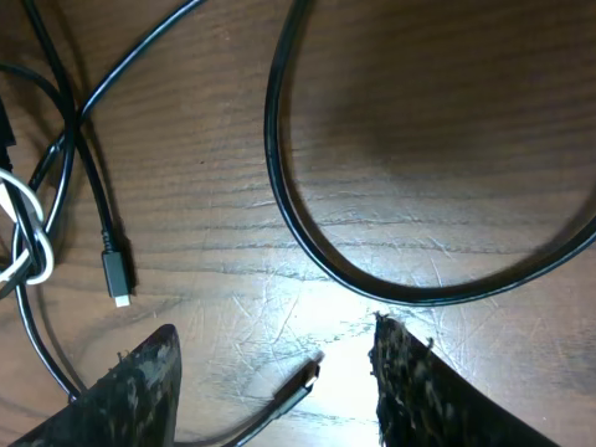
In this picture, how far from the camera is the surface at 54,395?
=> About 21.0 cm
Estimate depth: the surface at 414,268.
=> About 15.0 cm
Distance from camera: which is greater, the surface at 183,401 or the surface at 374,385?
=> The surface at 183,401
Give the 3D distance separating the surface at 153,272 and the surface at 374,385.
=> About 10.5 cm
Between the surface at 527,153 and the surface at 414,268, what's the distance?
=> About 5.2 cm
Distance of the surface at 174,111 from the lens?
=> About 15.6 cm
